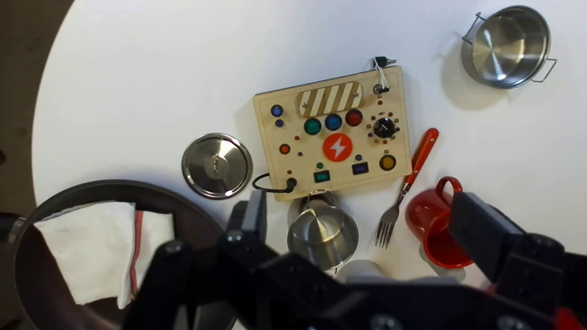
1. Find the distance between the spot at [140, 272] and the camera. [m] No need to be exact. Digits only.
0.52
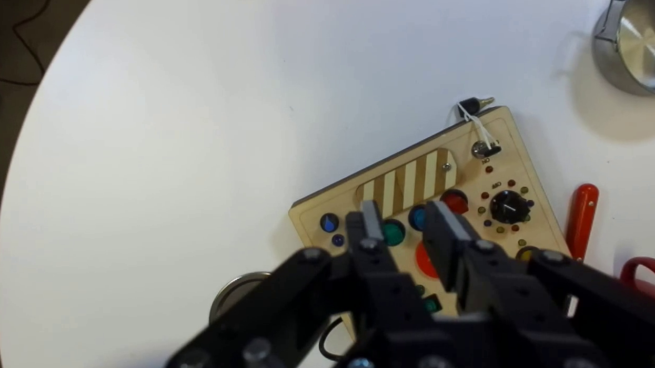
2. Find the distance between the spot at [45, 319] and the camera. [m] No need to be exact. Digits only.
0.37
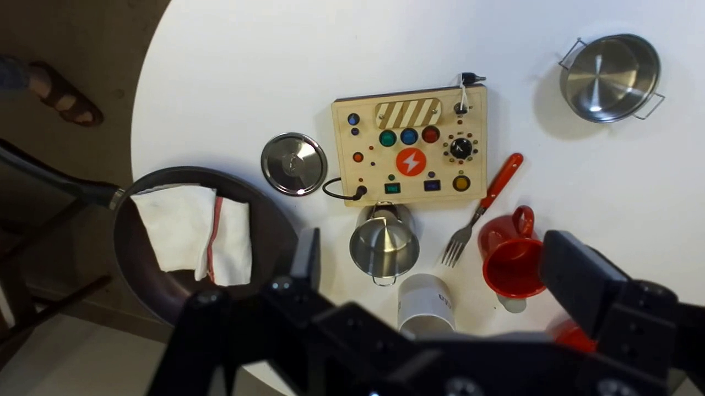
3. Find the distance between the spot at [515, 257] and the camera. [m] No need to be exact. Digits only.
0.56
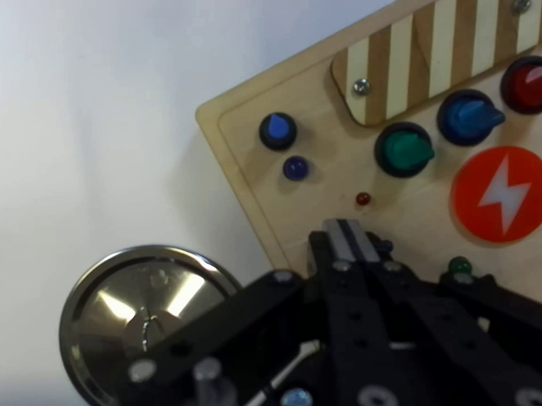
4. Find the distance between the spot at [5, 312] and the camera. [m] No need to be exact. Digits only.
0.21
